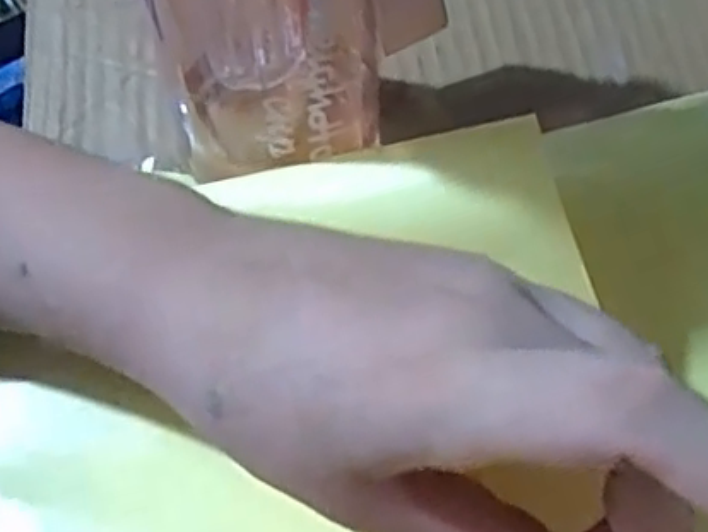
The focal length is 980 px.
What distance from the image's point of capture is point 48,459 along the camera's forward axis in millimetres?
300

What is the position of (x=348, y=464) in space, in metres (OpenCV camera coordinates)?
(-0.002, 0.043, 0.224)

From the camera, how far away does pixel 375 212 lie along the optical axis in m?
0.284

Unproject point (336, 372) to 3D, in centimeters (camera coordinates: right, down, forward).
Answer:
(-0.4, 2.3, 21.8)

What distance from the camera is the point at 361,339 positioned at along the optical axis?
0.221 m

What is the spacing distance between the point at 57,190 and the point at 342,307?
9.2 cm

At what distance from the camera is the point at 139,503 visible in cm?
29.4

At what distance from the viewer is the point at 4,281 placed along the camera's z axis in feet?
0.826

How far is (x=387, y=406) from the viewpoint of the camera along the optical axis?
212 millimetres

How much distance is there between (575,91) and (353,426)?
7.78 inches

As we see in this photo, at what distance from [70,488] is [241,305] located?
10.2 cm

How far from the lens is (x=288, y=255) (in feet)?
0.808

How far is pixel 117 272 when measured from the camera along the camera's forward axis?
0.249m

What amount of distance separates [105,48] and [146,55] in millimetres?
18

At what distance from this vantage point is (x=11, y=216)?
0.256 m

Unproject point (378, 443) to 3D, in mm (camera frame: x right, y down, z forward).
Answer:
(5, 37, 216)

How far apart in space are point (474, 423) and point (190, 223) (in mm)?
99
